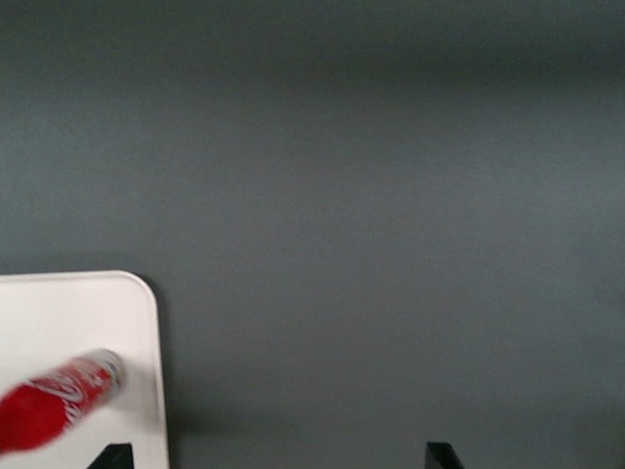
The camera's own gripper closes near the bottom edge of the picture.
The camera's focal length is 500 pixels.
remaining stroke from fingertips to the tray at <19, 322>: 31.0 centimeters.
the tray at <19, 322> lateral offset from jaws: 26.4 centimeters to the left.
